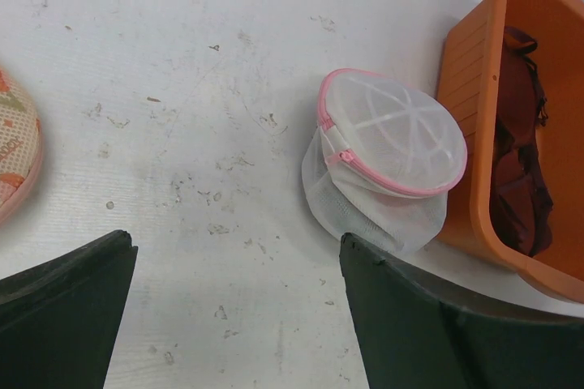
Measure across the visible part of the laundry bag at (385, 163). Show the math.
True size ~ 13.9 cm
Edge pixels: (311, 144), (456, 183)
Size in the image = sqrt((456 - 311)**2 + (183 - 144)**2) = 150 px
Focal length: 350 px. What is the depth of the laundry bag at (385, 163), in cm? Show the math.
Distance from the camera = focal length * true size / size in the image = 350 * 13.9 / 150 = 32.4 cm
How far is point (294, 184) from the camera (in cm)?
38.3
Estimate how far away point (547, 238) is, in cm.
48.6
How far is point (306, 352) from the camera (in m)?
0.358
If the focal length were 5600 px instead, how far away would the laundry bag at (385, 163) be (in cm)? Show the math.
Distance from the camera = focal length * true size / size in the image = 5600 * 13.9 / 150 = 518.9 cm
